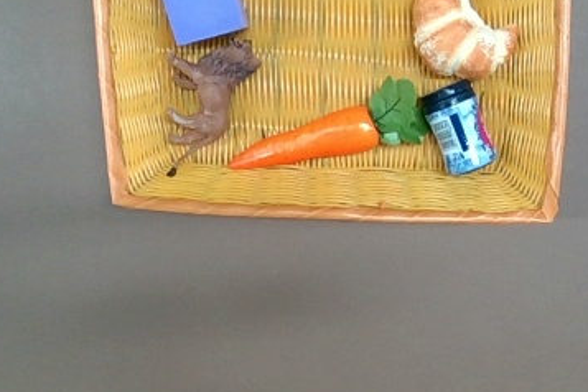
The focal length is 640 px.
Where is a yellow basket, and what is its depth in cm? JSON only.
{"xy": [327, 195], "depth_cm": 57.7}
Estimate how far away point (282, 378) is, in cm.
63.7
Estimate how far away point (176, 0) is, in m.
0.526
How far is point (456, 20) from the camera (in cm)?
54.9
